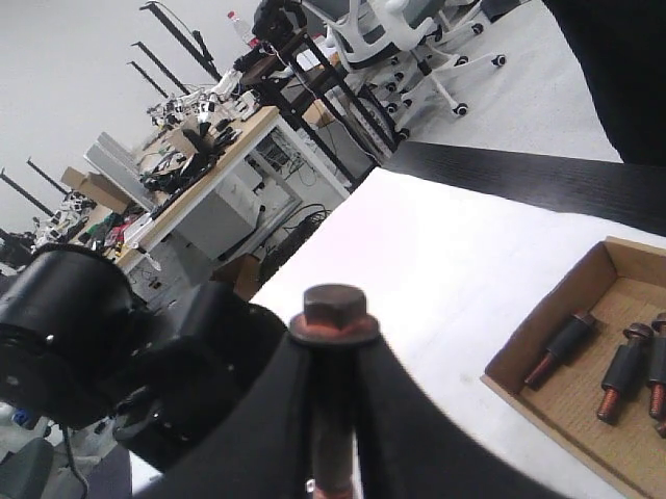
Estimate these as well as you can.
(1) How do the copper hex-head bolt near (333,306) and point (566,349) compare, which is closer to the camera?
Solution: the copper hex-head bolt near (333,306)
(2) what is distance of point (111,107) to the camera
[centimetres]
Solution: around 443.9 centimetres
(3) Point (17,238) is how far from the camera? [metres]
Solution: around 2.836 metres
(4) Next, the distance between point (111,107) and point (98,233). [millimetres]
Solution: around 2640 millimetres
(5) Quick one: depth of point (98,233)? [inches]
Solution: around 86.6 inches
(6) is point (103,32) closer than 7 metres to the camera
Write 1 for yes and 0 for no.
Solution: 1
